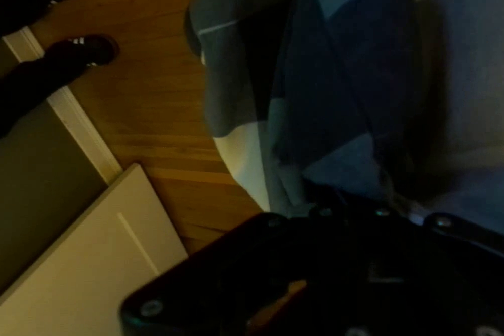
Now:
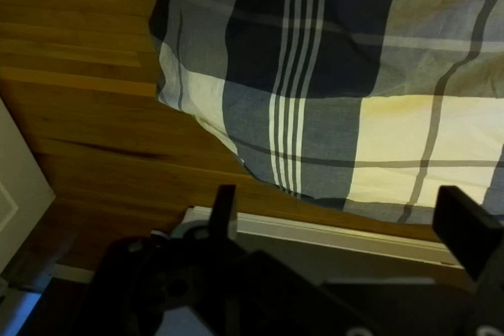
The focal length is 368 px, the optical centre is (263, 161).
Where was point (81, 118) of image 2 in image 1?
[217, 208]
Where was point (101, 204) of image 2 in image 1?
hidden
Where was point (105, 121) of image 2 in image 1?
[237, 211]
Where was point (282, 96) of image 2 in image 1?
hidden
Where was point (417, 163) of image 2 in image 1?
out of view
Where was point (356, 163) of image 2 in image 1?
out of view
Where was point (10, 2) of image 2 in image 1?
[162, 119]
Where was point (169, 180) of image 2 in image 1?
hidden
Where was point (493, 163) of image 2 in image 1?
out of view
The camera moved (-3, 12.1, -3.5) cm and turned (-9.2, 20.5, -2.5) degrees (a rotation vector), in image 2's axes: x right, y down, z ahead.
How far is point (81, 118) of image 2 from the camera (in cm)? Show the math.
Same point in image 1: (217, 208)
Lens distortion: small
Without the rotation = (217, 208) rotated by (9.2, -20.5, 2.5) degrees = (70, 145)
Parallax in y = 145 - 118 = 27 px
Pixels from centre = 145 - 161 = -16 px
Depth = (focal length * move down - pixels from centre * move ahead) / parallax = (368 * 12.1 - (-16) * (-3.5)) / 27 = (4452.8 - 56) / 27 = 4396.8 / 27 = 162.8 cm
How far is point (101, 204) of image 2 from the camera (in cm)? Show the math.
Same point in image 1: hidden, so can't triangulate
Depth by eye ~ 221.3 cm
